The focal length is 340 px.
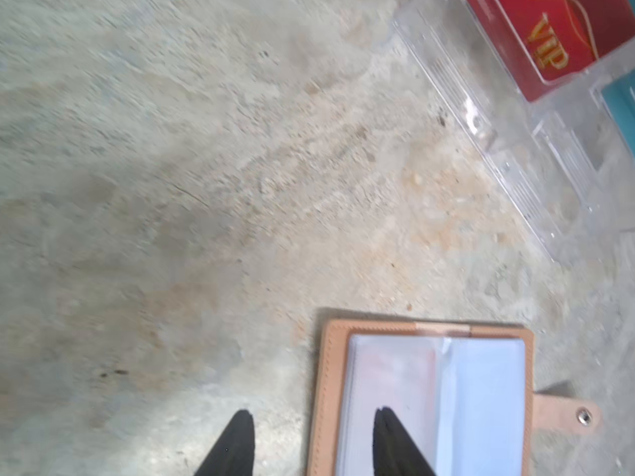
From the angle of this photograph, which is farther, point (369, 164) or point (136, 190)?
point (369, 164)

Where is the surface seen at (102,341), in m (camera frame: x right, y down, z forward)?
(-0.084, 0.038, 0.130)

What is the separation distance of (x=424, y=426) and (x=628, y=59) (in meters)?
0.23

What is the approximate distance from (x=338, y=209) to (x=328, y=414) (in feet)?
0.31

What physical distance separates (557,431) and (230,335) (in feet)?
0.82

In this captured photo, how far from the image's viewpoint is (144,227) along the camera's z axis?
138 mm

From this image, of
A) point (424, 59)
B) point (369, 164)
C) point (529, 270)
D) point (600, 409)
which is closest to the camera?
point (369, 164)

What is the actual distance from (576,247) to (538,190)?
0.194 ft

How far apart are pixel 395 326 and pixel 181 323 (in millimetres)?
110

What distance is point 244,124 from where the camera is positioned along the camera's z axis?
158mm

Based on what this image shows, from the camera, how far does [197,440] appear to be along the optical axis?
0.14m

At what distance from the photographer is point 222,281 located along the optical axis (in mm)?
151

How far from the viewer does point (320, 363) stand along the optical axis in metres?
0.17

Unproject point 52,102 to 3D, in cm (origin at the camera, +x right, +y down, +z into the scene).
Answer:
(-10.1, -4.9, 12.7)

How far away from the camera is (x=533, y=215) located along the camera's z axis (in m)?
0.24

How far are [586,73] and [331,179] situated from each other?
171 mm

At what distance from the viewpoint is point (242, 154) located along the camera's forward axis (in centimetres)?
15.7

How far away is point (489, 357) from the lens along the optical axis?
0.21 m

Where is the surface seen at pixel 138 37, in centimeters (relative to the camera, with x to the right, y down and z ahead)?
(-7.6, -7.9, 14.0)

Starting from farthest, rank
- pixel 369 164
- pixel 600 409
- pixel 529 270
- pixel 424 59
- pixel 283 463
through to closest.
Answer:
pixel 600 409
pixel 529 270
pixel 424 59
pixel 369 164
pixel 283 463

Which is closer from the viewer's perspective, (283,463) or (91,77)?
(91,77)

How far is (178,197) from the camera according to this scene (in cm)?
14.4

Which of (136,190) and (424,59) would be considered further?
(424,59)
